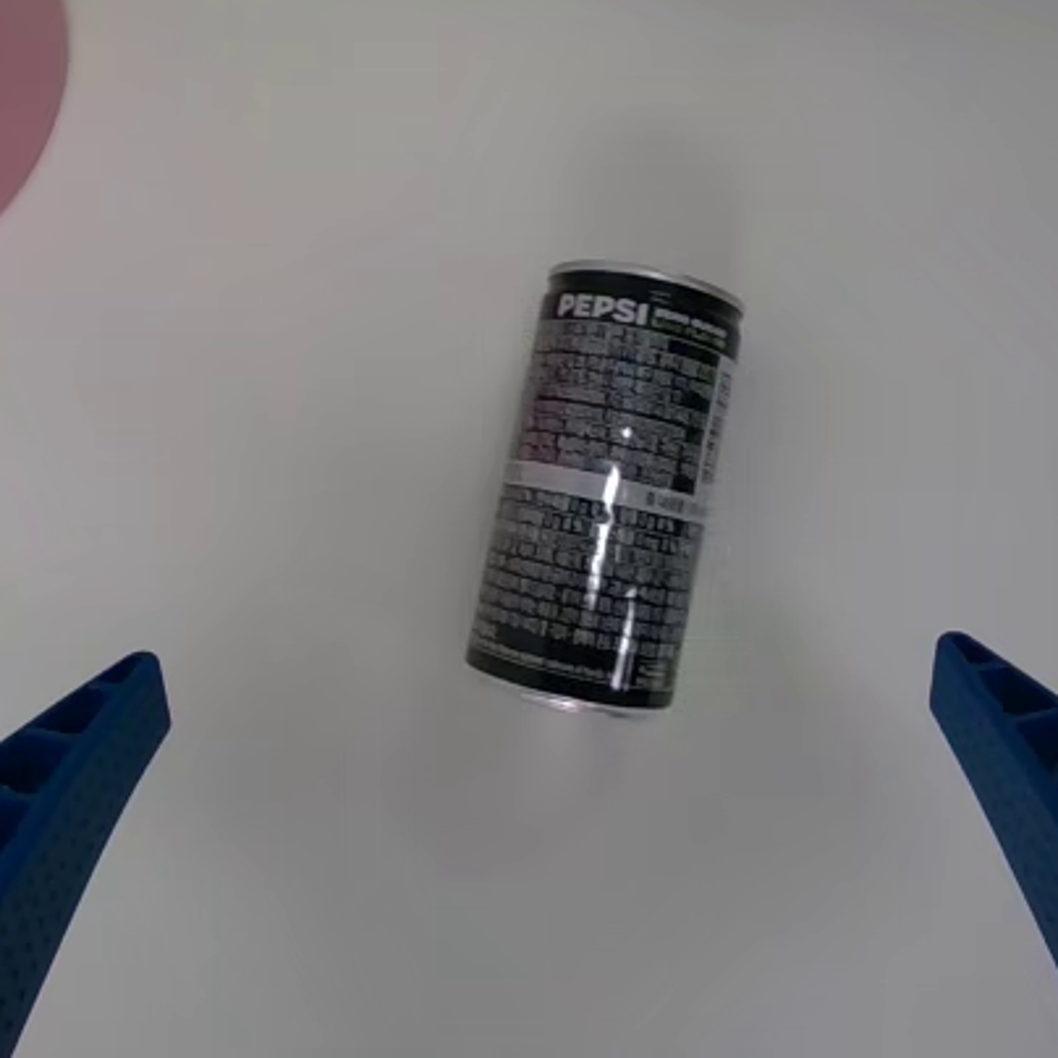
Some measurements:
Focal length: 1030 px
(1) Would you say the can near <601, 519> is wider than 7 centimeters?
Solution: Nope
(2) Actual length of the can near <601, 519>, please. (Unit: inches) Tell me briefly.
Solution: Lengthwise, the can near <601, 519> comes in at around 4.1 inches.
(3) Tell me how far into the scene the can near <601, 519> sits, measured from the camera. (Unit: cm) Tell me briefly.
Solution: The estimated depth of the can near <601, 519> from the camera is 24.0 centimeters.
